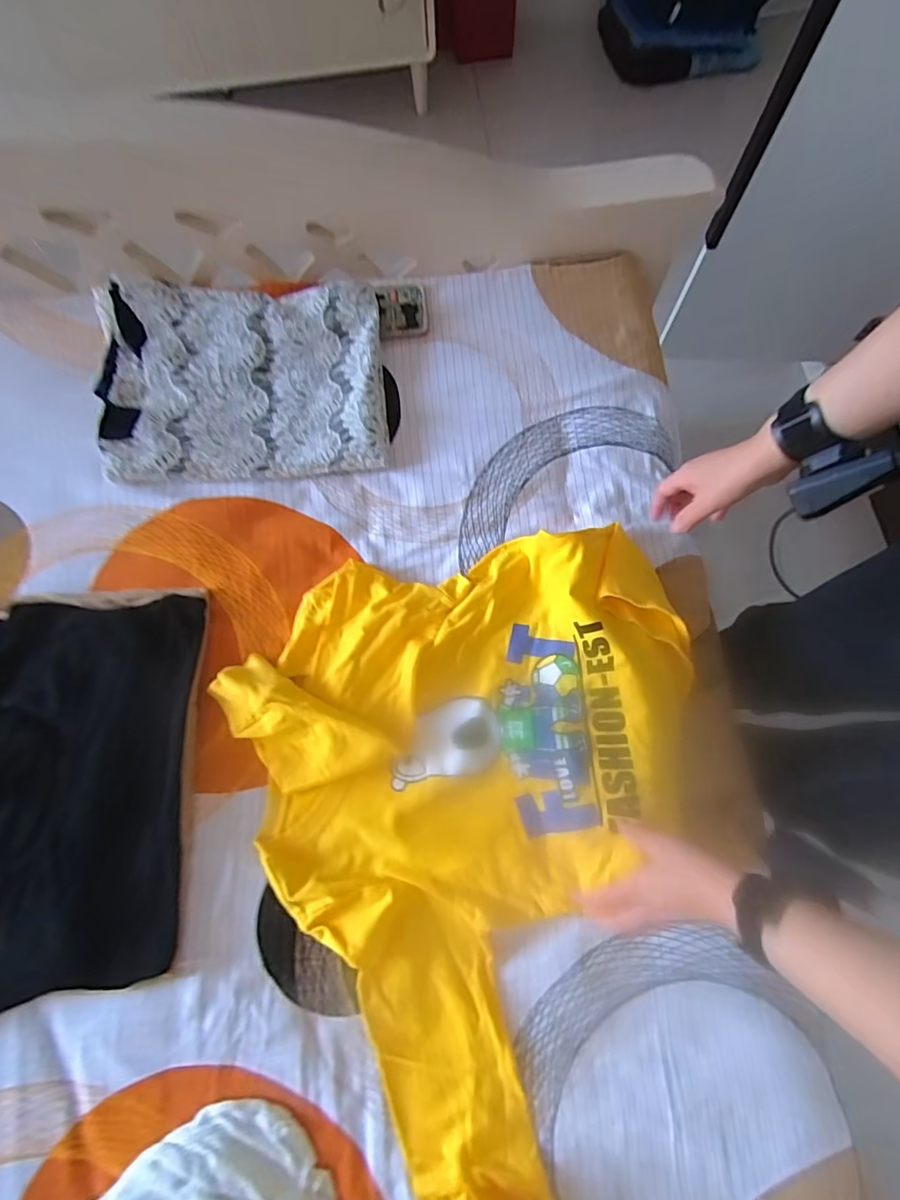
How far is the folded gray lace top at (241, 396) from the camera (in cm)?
65.5
